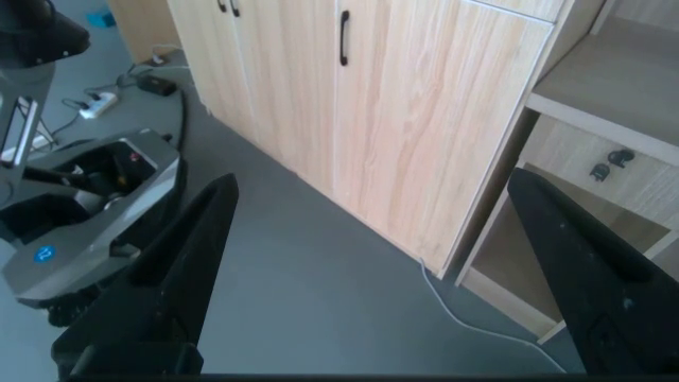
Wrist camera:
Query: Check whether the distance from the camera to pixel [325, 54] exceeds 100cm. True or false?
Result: false
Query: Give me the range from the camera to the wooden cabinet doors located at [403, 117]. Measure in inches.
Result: Depth: 30.3in.
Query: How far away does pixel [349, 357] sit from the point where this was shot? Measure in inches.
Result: Looks like 35.4in.
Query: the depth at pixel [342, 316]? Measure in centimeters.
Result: Close to 95.9cm.
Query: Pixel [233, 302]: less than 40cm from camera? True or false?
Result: false
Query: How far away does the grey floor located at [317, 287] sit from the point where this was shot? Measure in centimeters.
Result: The depth is 100.6cm.
